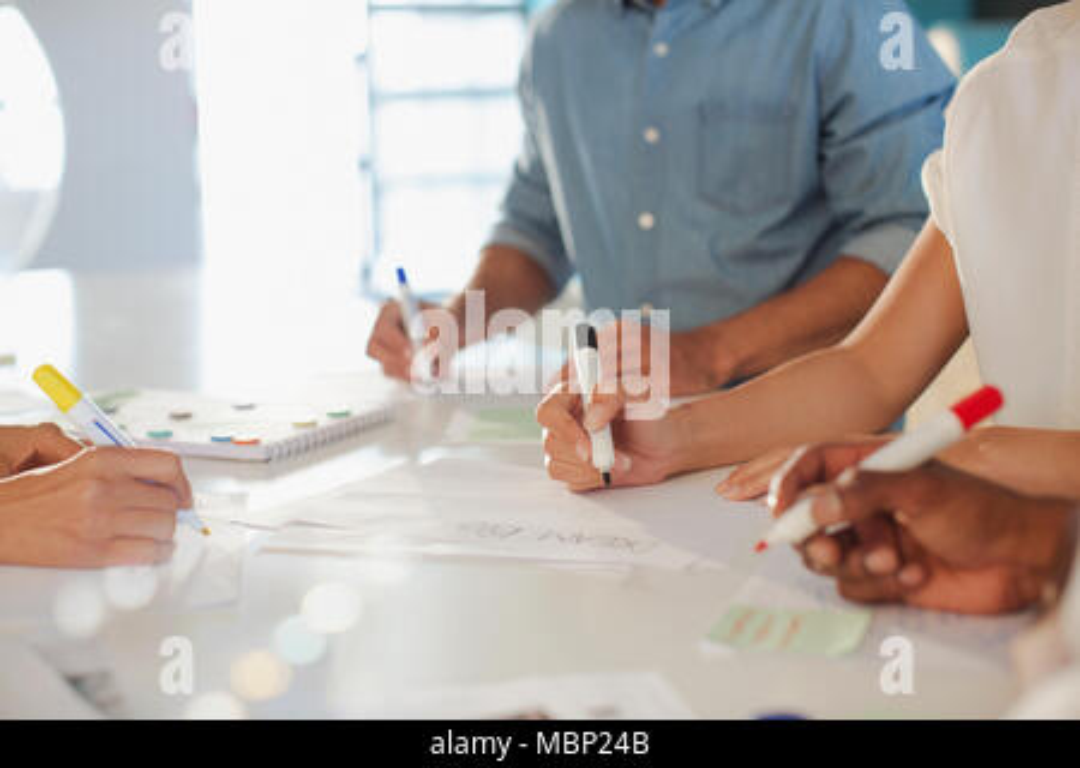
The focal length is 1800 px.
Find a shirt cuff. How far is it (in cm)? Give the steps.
Position in the image: (534, 253)
Edge pixels: (495, 226), (570, 277)
Size in pixels = sqrt((570 - 495)^2 + (277 - 226)^2) = 91 px
Physical size: about 9.3 cm
Distance from the camera = focal length * physical size / size in pixels = 1800 * 9.3 / 91 = 184.0 cm
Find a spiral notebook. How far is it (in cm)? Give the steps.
Position in the image: (238, 423)
Edge pixels: (94, 399), (387, 421)
Size in pixels = sqrt((387 - 94)^2 + (421 - 399)^2) = 294 px
Physical size: about 22.0 cm
Distance from the camera = focal length * physical size / size in pixels = 1800 * 22.0 / 294 = 134.7 cm
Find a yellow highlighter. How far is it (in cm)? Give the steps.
Position in the image: (94, 423)
Edge pixels: (39, 368), (207, 534)
Size in pixels = sqrt((207 - 39)^2 + (534 - 368)^2) = 236 px
Physical size: about 14.1 cm
Distance from the camera = focal length * physical size / size in pixels = 1800 * 14.1 / 236 = 107.5 cm
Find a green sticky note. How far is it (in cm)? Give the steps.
Position in the image: (790, 630)
Edge pixels: (711, 630), (865, 632)
Size in pixels = sqrt((865 - 711)^2 + (632 - 630)^2) = 154 px
Physical size: about 7.9 cm
Distance from the camera = focal length * physical size / size in pixels = 1800 * 7.9 / 154 = 92.3 cm
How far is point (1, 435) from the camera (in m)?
1.157
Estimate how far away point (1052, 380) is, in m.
1.235
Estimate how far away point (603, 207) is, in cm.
174.3
